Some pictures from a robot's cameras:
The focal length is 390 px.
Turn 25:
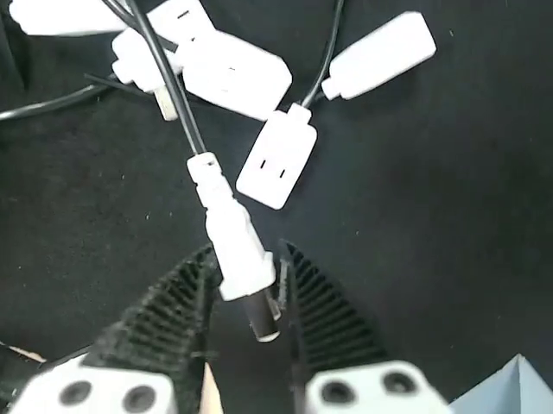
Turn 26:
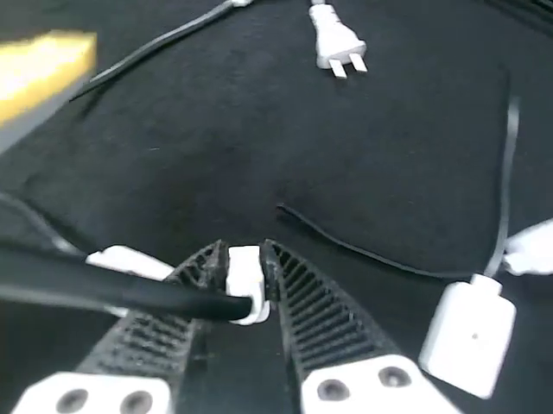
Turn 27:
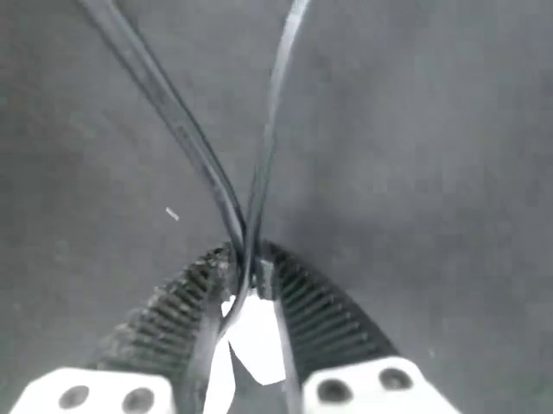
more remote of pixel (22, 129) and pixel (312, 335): Pixel (22, 129)
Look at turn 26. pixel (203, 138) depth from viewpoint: 23.1 cm
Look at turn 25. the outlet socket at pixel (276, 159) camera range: 21.2 cm
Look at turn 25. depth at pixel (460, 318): 27.8 cm
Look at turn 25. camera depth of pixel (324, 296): 10.6 cm
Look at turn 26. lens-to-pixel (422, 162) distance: 22.8 cm
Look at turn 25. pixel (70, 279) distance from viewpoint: 25.0 cm
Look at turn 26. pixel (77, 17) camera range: 24.8 cm
